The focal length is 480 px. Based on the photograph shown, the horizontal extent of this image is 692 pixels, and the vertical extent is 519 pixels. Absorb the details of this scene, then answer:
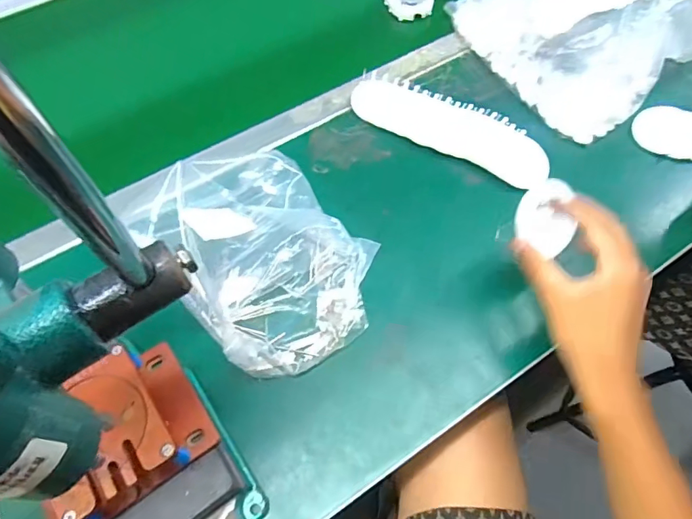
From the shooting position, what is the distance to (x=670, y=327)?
2.250 feet

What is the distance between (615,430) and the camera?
33.5 cm

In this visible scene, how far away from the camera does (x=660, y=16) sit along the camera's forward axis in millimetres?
507

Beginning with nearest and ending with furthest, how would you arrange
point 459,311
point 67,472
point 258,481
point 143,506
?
point 67,472 < point 143,506 < point 258,481 < point 459,311

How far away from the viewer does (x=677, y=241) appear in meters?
0.48

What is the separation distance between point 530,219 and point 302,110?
1.029ft

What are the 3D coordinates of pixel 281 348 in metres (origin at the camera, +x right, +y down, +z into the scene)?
(-0.057, 0.079, 0.423)

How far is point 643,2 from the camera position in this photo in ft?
1.68

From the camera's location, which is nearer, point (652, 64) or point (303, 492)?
point (303, 492)

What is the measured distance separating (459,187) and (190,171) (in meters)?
0.27

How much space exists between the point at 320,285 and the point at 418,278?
0.314 feet

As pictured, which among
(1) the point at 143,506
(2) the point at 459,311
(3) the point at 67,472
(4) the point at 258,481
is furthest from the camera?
(2) the point at 459,311

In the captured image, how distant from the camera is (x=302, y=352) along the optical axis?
1.390 ft

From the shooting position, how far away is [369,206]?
50.2cm

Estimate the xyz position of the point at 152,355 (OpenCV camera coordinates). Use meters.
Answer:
(-0.144, 0.071, 0.354)

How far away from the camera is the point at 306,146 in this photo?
1.754 feet

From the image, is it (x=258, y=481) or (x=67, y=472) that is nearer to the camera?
(x=67, y=472)

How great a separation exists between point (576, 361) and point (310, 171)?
0.32 meters

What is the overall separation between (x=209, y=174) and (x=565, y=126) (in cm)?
39.6

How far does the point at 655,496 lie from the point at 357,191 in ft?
1.18

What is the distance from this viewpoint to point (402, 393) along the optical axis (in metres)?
0.41

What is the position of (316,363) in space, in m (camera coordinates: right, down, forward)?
(-0.026, 0.091, 0.415)
